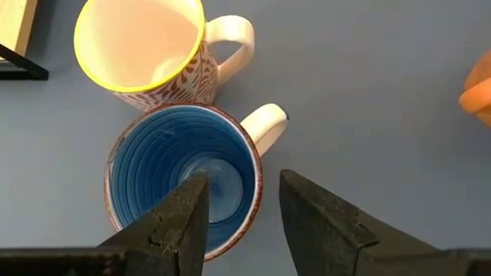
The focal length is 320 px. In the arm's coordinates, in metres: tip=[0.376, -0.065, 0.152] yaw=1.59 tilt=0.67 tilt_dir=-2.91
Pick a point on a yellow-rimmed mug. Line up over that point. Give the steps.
Yellow-rimmed mug: pixel (146, 30)
Going straight down, the gripper lands at: (253, 195)
Offset right in the picture ~ -0.077 m
Offset up in the picture ~ 0.122 m
Picture right, in the arm's axes = (cos(yaw), sin(yaw)) = (cos(1.59), sin(1.59)) = (-0.019, 1.000)
Picture up, in the arm's axes = (-sin(yaw), cos(yaw)) = (-1.000, -0.019)
Move = offset right * picture right + offset up * picture up = -0.077 * (-0.019, 1.000) + 0.122 * (-1.000, -0.019) = (-0.121, -0.079) m
New position = tip + move = (0.376, -0.065) + (-0.121, -0.079) = (0.255, -0.144) m
Distance to move = sqrt((-0.121)**2 + (-0.079)**2) = 0.145 m
Lined up before the move (within 0.02 m)? 0.145 >= 0.02, so no
